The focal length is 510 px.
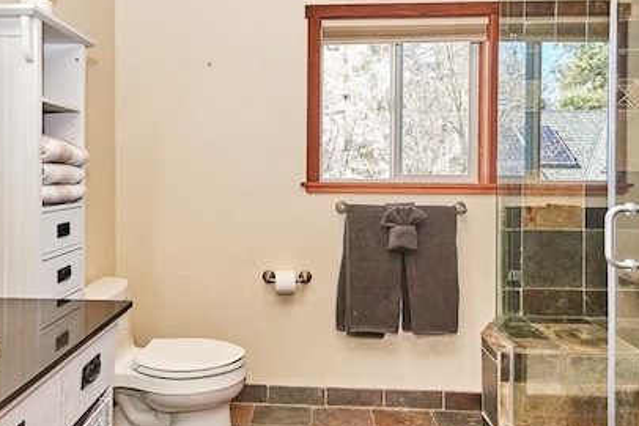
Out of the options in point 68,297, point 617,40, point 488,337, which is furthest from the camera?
point 488,337

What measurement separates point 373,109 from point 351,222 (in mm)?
608

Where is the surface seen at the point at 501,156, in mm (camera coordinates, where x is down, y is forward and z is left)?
(-285, 2614, -884)

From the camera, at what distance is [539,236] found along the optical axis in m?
2.55

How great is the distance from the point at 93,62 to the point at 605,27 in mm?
2228

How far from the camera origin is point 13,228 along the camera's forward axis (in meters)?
1.40

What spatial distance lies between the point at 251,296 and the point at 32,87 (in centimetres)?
158

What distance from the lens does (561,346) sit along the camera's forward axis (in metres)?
2.32

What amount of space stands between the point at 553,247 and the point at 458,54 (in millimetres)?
1051

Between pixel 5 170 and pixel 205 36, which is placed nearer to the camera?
pixel 5 170

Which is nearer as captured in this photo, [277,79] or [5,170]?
[5,170]

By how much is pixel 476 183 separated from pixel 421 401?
1133mm

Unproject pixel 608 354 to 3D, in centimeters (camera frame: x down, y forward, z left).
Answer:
(54, 215, -111)

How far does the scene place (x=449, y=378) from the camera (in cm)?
272

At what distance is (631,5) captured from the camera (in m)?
2.10

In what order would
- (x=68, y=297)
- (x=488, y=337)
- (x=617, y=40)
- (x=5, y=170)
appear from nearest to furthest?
(x=5, y=170), (x=68, y=297), (x=617, y=40), (x=488, y=337)

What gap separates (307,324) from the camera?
8.80 feet

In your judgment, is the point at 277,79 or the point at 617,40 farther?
the point at 277,79

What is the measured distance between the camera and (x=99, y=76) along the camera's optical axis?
235cm

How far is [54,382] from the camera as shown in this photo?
3.44 feet

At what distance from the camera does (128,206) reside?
2.59 m

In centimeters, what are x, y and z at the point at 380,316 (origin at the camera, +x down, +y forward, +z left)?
(50, 258, -28)

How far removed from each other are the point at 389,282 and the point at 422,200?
1.45 ft
